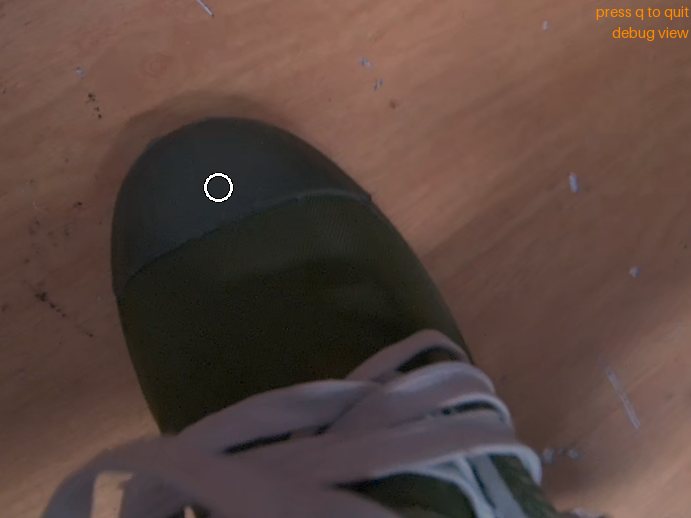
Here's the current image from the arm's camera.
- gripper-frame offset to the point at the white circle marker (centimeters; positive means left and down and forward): 3, -4, 9
